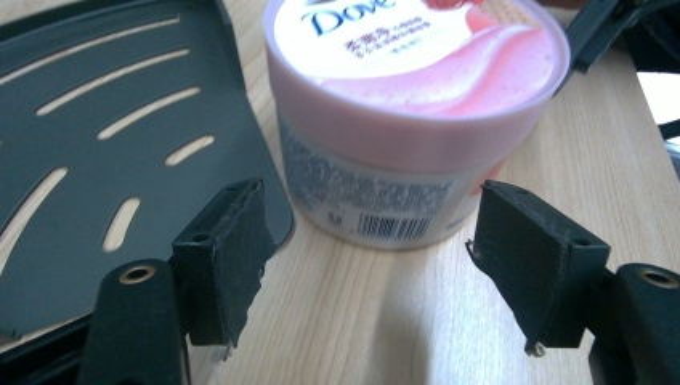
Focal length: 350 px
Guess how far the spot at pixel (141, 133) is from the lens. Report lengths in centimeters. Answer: 17.1 centimeters, roughly.
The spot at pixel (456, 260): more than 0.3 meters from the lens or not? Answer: No.
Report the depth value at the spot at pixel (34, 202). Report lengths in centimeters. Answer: I'd estimate 14.6 centimeters.
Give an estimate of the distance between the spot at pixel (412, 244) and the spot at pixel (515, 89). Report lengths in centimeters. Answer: The distance is about 6.7 centimeters.
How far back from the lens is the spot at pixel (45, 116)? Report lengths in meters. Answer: I'd say 0.175 meters.
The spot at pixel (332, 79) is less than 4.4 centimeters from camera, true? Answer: No.
